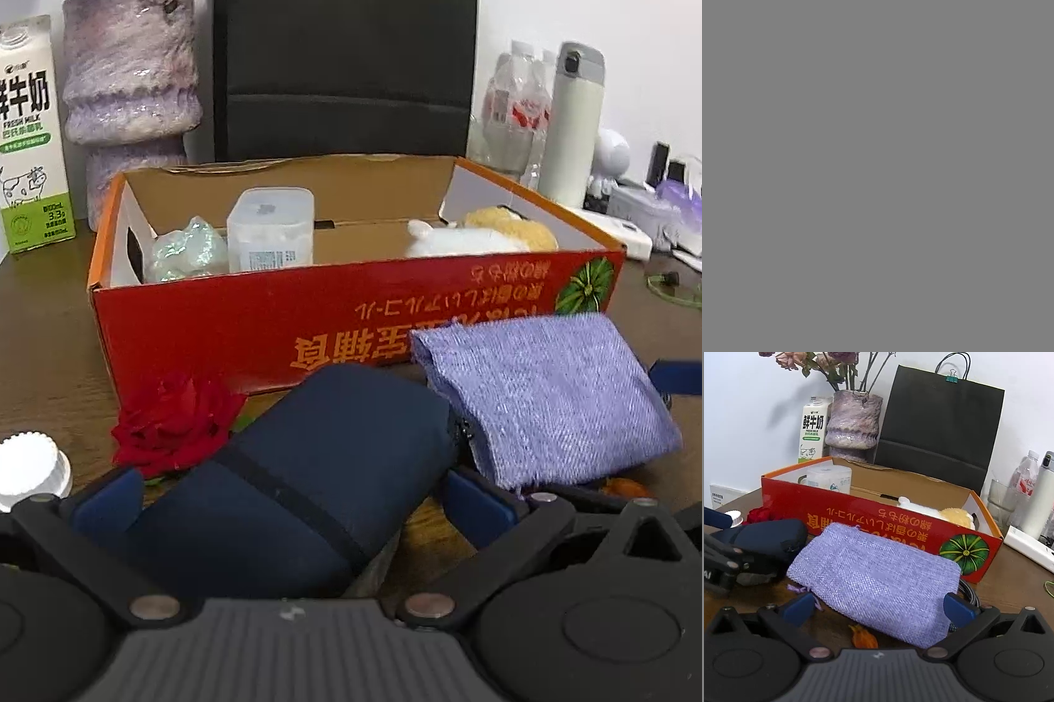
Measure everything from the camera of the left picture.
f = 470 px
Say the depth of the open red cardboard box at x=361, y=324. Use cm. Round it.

about 23 cm

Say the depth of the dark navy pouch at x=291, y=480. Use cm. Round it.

about 14 cm

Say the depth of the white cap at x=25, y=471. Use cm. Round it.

about 16 cm

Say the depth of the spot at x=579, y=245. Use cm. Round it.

about 32 cm

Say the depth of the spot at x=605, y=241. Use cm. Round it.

about 30 cm

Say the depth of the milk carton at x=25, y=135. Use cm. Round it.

about 32 cm

